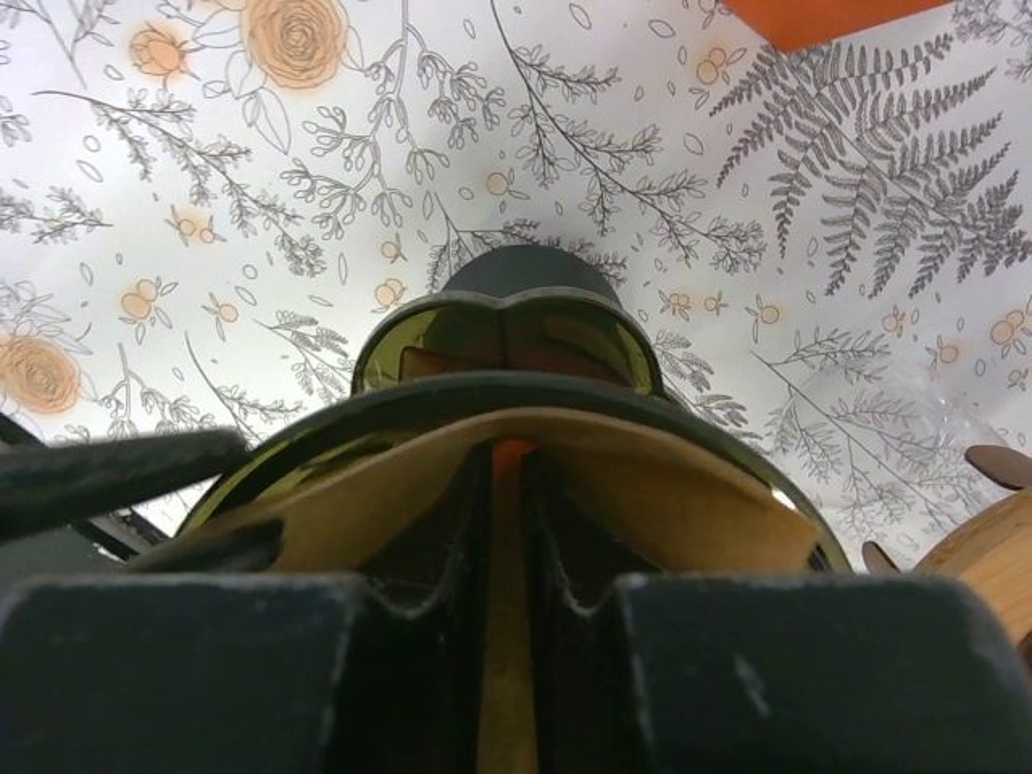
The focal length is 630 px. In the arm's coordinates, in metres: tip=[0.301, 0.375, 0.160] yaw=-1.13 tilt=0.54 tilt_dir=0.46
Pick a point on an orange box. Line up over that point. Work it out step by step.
Orange box: pixel (794, 24)
Going straight down, the gripper lands at: (508, 320)
Offset right in the picture: about 0.100 m
Offset up in the picture: about 0.113 m
Picture right, in the arm's axes = (cos(yaw), sin(yaw)) = (cos(-1.13), sin(-1.13)) = (0.427, -0.904)
Picture up, in the arm's axes = (-sin(yaw), cos(yaw)) = (0.904, 0.427)
Move = offset right * picture right + offset up * picture up = 0.100 * (0.427, -0.904) + 0.113 * (0.904, 0.427) = (0.145, -0.042) m
Goal = tip + move = (0.301, 0.375) + (0.145, -0.042) = (0.446, 0.333) m
Distance to move = sqrt(0.145^2 + (-0.042)^2) = 0.151 m
Lined up already (within 0.02 m)? 0.151 >= 0.02, so no
